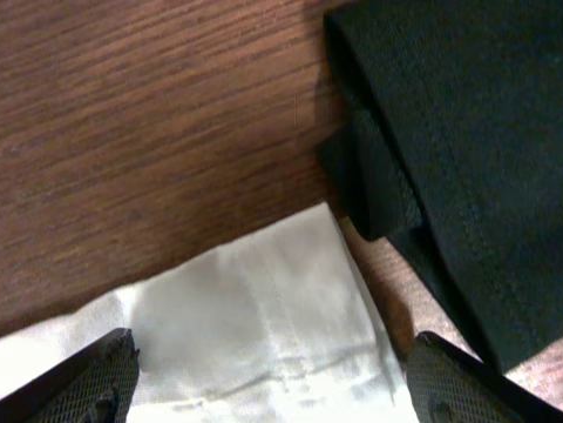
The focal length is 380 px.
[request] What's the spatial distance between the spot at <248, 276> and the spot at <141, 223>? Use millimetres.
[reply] Close to 31 millimetres.
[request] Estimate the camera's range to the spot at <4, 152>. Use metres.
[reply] That's 0.095 metres.
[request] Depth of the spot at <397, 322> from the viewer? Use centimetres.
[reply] It's 10.1 centimetres away.
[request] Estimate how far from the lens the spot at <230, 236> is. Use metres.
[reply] I'd say 0.098 metres.
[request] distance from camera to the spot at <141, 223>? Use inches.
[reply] Approximately 3.8 inches.
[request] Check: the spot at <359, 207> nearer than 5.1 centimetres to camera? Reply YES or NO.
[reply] NO.
